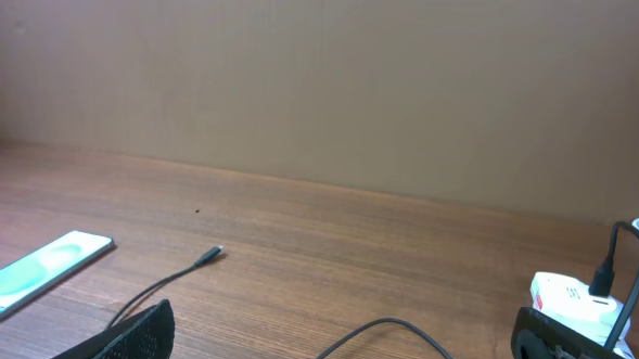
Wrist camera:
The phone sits 38.3 cm from the camera.
